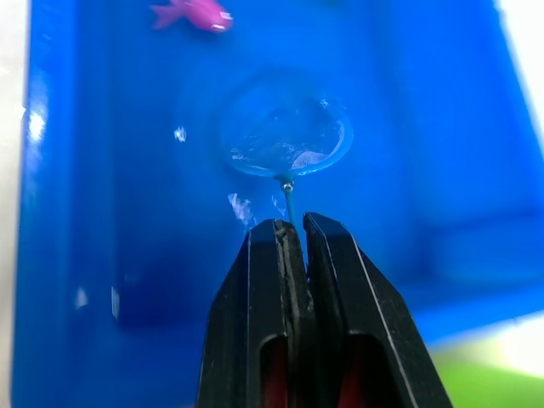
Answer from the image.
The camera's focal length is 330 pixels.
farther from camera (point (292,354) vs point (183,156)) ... point (183,156)
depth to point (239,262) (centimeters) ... 7.2
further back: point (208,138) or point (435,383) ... point (208,138)
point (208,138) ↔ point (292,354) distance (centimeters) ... 11.9
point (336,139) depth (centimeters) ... 17.2
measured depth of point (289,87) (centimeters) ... 17.3
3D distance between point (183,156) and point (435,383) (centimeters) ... 13.1
